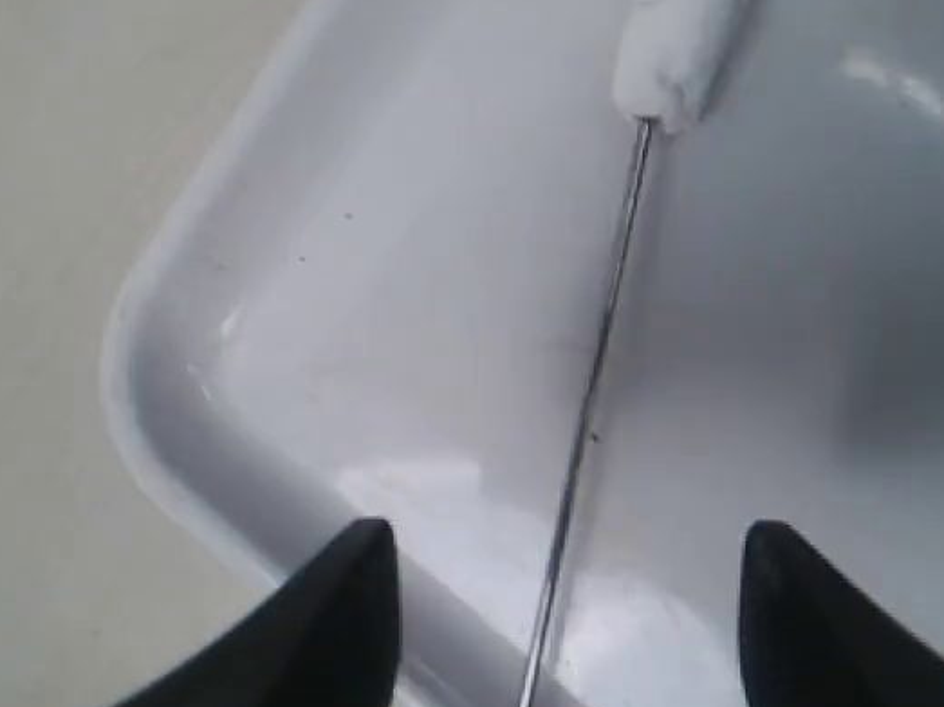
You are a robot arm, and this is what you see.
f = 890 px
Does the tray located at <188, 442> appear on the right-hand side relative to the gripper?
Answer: No
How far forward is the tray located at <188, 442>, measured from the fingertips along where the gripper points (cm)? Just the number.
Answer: 5.0
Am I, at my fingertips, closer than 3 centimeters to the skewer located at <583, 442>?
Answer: No
